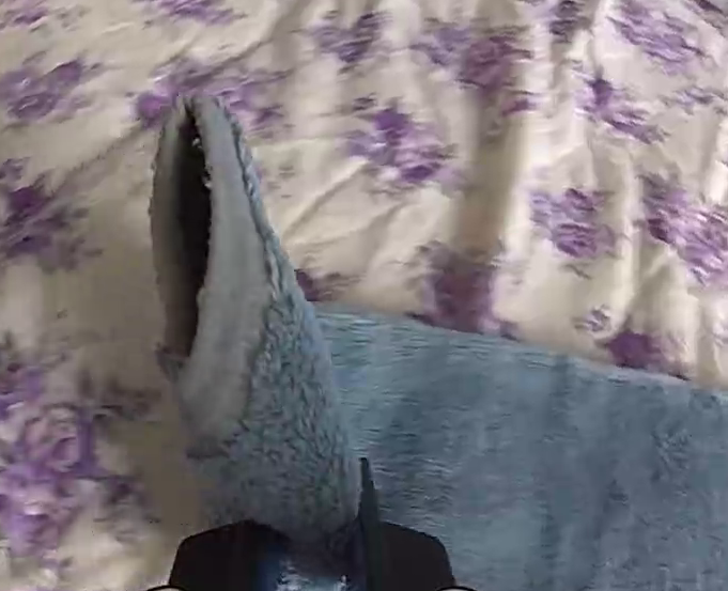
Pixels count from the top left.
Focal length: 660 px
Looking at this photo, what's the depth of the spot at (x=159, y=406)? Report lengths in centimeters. 20.0 centimetres
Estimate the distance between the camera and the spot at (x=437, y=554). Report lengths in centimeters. 9.1 centimetres
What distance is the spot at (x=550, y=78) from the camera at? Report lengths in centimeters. 33.7 centimetres
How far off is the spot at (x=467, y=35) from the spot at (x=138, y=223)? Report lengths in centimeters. 21.6 centimetres
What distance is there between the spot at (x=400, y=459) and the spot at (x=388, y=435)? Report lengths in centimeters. 0.8 centimetres
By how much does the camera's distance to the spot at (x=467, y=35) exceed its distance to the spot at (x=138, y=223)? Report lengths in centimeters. 11.2 centimetres
